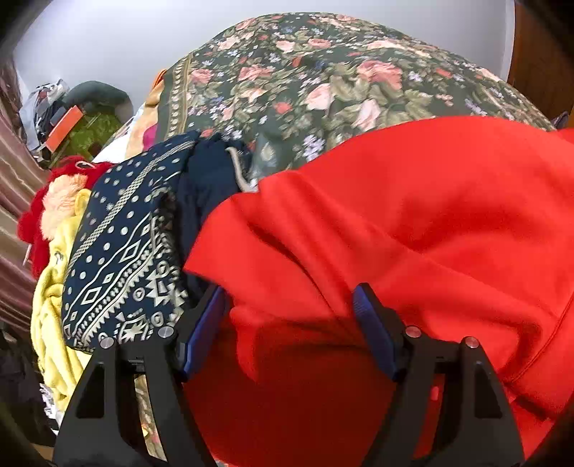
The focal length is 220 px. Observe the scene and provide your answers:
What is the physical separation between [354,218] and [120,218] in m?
0.22

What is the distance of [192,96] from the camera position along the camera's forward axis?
0.32 metres

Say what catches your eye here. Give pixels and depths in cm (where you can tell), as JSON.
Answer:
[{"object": "fuzzy red knit", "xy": [32, 222]}, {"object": "dark green floral bedspread", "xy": [323, 82], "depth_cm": 18.8}, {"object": "large bright red garment", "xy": [412, 222], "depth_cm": 10.2}, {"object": "pale yellow garment", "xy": [53, 305]}]

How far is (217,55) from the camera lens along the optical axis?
357mm

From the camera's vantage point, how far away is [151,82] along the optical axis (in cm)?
96.0

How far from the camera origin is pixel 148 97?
0.35m

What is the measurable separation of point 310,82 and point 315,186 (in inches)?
6.37

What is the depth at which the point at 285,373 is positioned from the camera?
94mm

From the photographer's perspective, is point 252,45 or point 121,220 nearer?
point 121,220

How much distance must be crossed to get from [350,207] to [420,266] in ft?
0.16

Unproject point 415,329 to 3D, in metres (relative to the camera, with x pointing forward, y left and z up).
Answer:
(0.070, -0.051, -0.039)

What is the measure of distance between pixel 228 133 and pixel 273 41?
0.27m

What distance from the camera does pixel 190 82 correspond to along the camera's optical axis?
324 mm

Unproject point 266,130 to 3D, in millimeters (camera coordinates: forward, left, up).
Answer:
(207, 22, 103)

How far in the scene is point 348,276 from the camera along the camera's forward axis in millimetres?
106

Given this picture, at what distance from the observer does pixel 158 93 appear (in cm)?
33.7

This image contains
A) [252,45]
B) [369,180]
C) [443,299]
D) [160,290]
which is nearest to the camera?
[443,299]

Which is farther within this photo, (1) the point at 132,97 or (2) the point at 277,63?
(1) the point at 132,97
